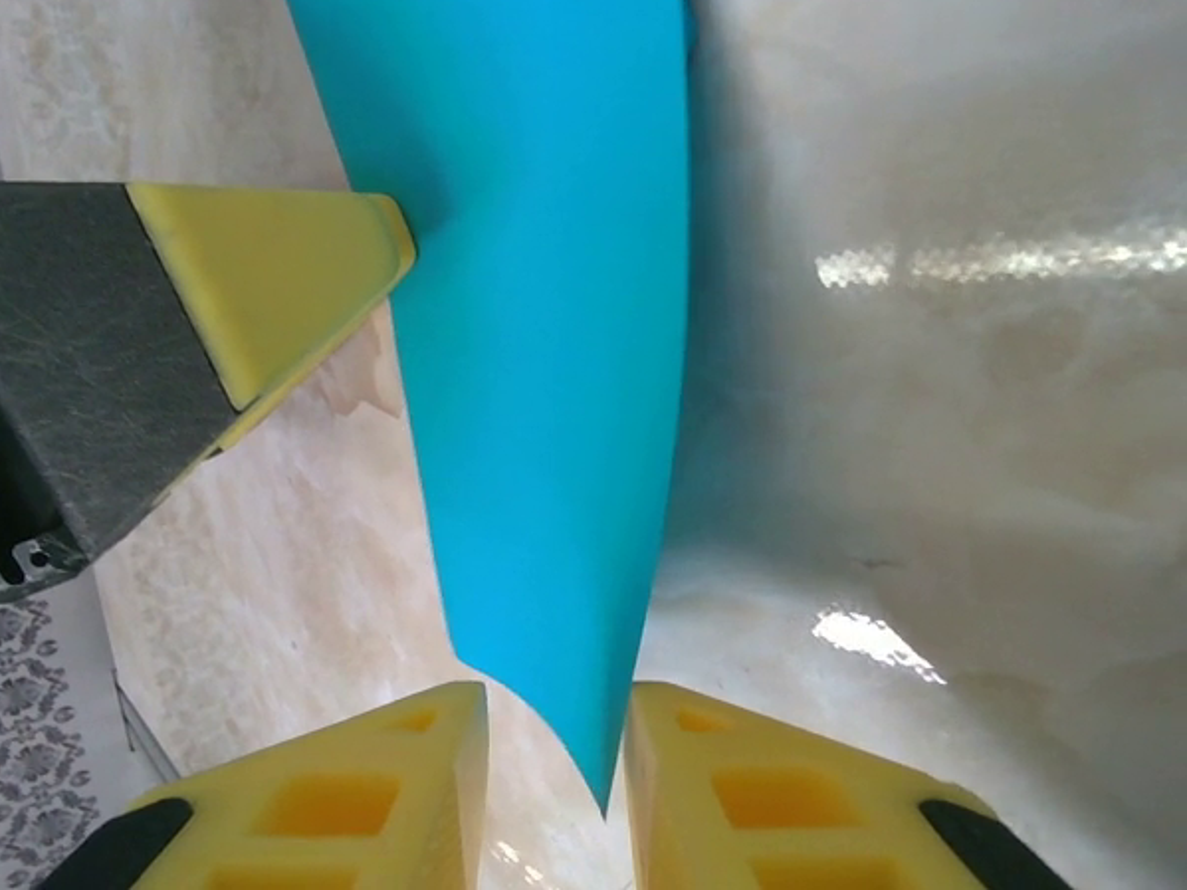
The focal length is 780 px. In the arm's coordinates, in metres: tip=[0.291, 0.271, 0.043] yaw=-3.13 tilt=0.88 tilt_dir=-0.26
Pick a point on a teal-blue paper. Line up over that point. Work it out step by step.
Teal-blue paper: pixel (502, 76)
Where the gripper would land: (729, 628)
Gap right in the picture ~ -0.043 m
Gap up in the picture ~ 0.081 m
Picture right, in the arm's axes = (cos(yaw), sin(yaw)) = (cos(-3.13), sin(-3.13)) = (-1.000, -0.012)
Picture up, in the arm's axes = (-sin(yaw), cos(yaw)) = (0.012, -1.000)
Move = gap right * picture right + gap up * picture up = -0.043 * (-1.000, -0.012) + 0.081 * (0.012, -1.000) = (0.044, -0.080) m
Target = tip + move = (0.291, 0.271) + (0.044, -0.080) = (0.335, 0.191) m
Distance to move = sqrt(0.044**2 + (-0.080)**2) = 0.091 m
Lined up before moving (within 0.02 m)? 0.091 >= 0.02, so no
